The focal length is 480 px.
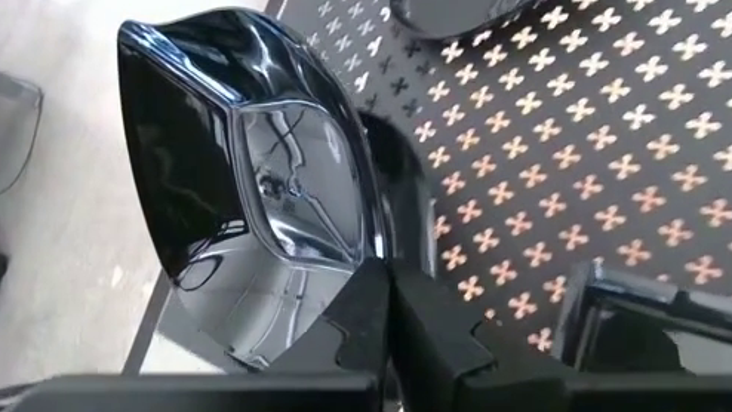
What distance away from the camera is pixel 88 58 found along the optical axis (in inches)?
81.01

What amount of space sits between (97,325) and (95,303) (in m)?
0.081

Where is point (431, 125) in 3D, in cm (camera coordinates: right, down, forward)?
(2.2, -2.7, 16.1)

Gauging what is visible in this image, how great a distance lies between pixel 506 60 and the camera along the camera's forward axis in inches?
6.19

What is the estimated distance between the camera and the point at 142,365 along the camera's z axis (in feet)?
4.803

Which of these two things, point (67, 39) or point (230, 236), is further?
point (67, 39)

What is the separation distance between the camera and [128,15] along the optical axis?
202.2 centimetres

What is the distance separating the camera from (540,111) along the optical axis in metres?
0.148

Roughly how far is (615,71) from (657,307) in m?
0.067

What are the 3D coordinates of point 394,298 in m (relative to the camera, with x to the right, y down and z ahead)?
(0.005, 0.017, 0.088)

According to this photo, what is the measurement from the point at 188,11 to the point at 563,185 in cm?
201.8

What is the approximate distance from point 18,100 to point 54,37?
1.131 feet

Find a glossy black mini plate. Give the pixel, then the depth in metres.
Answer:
(239, 165), 0.126 metres

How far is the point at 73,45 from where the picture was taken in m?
2.136

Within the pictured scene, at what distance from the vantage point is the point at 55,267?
176.6cm

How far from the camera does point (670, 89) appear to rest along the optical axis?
0.440 ft

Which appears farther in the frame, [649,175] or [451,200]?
[451,200]

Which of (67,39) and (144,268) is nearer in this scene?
(144,268)
